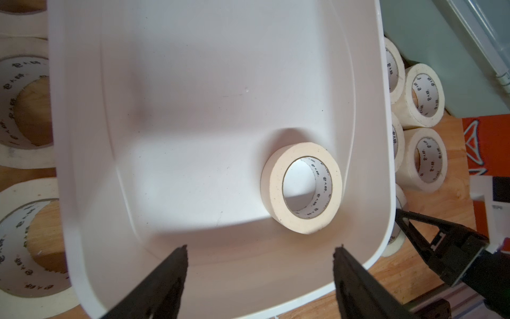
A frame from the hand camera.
The side of the image the glossy storage box at (193, 110) must move toward to reach the art tape is the right.
The vertical direction in the picture that takes the art tape to the glossy storage box at (193, 110) is up.
